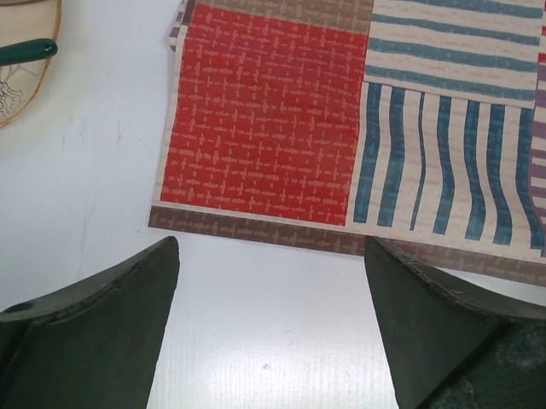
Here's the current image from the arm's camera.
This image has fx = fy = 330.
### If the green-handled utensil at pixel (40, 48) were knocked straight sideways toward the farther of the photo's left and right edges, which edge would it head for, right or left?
right

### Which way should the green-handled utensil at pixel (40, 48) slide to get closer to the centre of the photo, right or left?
right

